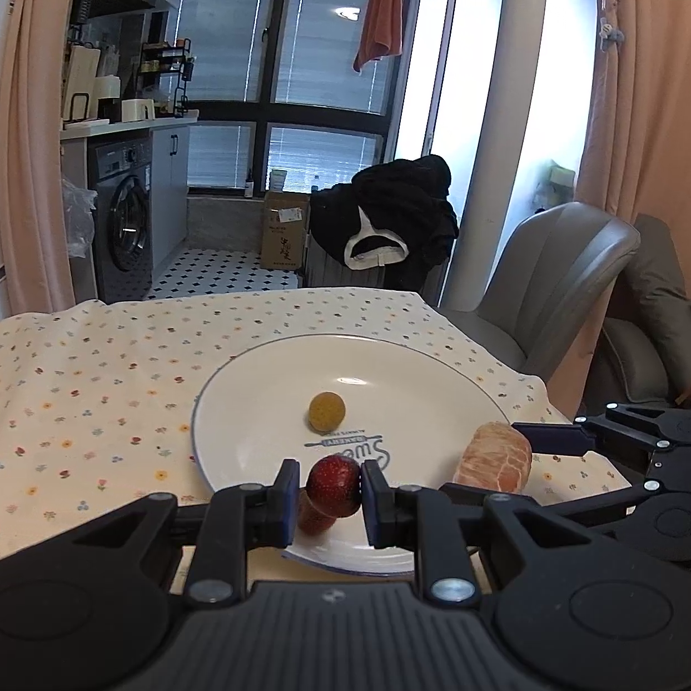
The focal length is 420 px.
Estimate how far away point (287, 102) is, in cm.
221.2
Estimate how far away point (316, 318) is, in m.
0.439
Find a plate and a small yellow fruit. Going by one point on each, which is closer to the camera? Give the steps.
Plate: pixel (414, 412), depth ≈ 30.8 cm
Small yellow fruit: pixel (328, 407), depth ≈ 27.9 cm
Comparison: 27.9 < 30.8
Closer to the camera: small yellow fruit
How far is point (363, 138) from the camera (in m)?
2.383
